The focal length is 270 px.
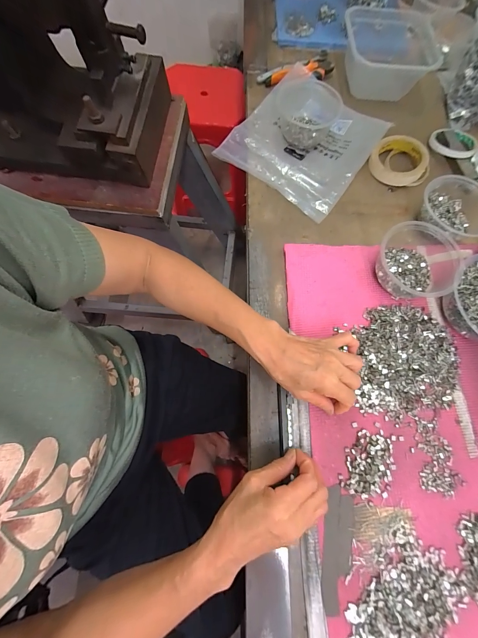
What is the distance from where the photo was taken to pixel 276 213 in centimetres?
44.8

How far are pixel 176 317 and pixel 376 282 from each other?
0.725 m

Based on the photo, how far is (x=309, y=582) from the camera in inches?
12.35

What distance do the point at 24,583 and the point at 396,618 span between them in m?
0.363

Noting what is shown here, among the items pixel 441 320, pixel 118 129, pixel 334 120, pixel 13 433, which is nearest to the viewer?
pixel 13 433

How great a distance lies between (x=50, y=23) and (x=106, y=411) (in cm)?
46.9

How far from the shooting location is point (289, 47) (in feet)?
1.766

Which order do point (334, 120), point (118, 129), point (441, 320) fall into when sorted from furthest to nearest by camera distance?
point (334, 120), point (118, 129), point (441, 320)

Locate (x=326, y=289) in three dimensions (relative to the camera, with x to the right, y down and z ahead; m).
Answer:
(0.138, -0.048, 0.402)

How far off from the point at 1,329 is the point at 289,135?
51.2 centimetres

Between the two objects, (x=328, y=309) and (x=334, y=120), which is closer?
(x=328, y=309)

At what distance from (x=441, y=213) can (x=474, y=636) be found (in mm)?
540

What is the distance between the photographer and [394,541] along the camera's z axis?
12.45 inches

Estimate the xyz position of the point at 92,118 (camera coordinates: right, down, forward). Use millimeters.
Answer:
(-219, -307, 413)

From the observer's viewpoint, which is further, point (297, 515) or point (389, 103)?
point (389, 103)

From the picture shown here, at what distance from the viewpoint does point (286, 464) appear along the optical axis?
307 millimetres

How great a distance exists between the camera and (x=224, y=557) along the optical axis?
0.267 metres

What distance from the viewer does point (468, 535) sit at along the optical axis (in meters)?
0.313

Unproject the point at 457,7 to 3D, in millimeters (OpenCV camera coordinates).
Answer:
(473, -673, 503)

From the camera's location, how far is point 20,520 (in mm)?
244

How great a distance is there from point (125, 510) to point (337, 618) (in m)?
0.348

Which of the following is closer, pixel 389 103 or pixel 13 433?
pixel 13 433

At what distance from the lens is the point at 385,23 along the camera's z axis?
0.480 meters
